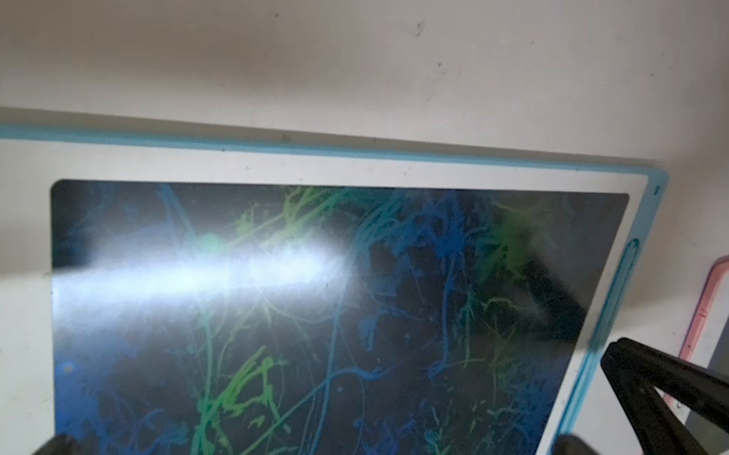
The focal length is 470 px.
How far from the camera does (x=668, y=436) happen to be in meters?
0.245

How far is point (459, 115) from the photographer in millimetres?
171

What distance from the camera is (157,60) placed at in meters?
0.116

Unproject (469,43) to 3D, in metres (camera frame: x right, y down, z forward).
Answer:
(0.035, -0.059, 0.162)

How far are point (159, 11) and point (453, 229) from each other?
12.6cm

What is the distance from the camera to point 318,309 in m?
0.171

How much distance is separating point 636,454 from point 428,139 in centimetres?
30.9

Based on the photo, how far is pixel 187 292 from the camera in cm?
14.3

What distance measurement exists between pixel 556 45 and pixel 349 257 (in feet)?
0.353

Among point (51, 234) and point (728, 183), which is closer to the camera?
point (51, 234)

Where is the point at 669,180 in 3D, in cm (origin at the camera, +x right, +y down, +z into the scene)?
(15.0, -2.3, 25.1)

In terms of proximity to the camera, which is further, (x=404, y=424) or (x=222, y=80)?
(x=404, y=424)

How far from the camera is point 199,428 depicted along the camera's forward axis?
16.4 centimetres

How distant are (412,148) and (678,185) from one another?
0.552 feet

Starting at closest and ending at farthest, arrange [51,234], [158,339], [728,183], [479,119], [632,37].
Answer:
1. [51,234]
2. [158,339]
3. [479,119]
4. [632,37]
5. [728,183]

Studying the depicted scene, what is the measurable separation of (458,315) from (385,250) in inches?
2.09

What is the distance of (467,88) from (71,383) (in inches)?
6.16

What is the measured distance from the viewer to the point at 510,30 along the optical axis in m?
0.168

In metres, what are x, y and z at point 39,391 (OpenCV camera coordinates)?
(-0.096, 0.045, 0.132)

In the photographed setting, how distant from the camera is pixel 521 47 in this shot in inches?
6.82

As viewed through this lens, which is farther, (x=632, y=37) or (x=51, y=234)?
(x=632, y=37)

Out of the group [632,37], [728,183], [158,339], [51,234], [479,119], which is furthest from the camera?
[728,183]

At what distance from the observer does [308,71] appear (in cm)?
13.7
